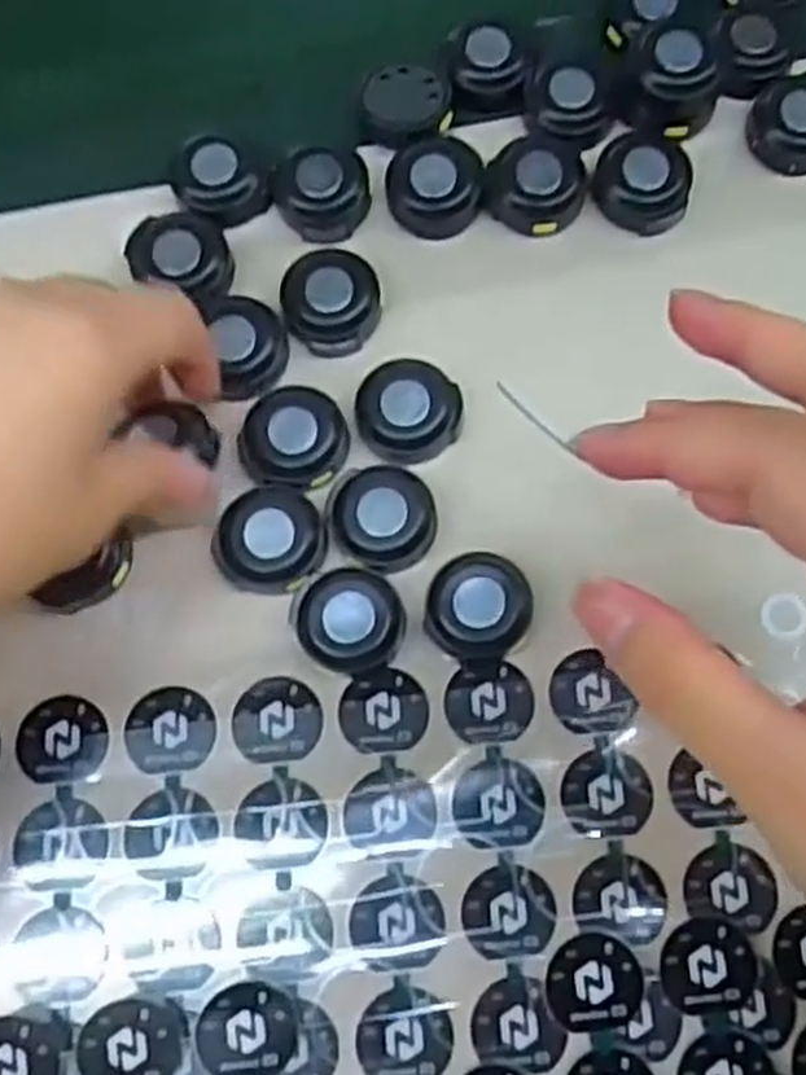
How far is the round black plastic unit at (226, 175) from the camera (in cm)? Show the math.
Edges: (171, 181), (268, 181)
Real size ≈ 3.0 cm
Apparent size = 268 − 171 = 97 px
Focal length ≈ 990 px
Depth = focal length × real size / apparent size = 990 × 3.0 / 97 = 30.6 cm
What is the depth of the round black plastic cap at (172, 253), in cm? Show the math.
Edges: (130, 235), (234, 276)
Real size ≈ 3.3 cm
Apparent size = √((234 − 130)² + (276 − 235)²) = 112 px
Depth = focal length × real size / apparent size = 990 × 3.3 / 112 = 29.2 cm
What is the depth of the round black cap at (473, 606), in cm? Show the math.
Edges: (425, 607), (533, 607)
Real size ≈ 3.0 cm
Apparent size = 533 − 425 = 108 px
Depth = focal length × real size / apparent size = 990 × 3.0 / 108 = 27.5 cm
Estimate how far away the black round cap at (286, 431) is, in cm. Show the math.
Edges: (237, 438), (350, 437)
Real size ≈ 3.2 cm
Apparent size = √((350 − 237)² + (438 − 437)²) = 113 px
Depth = focal length × real size / apparent size = 990 × 3.2 / 113 = 28.0 cm
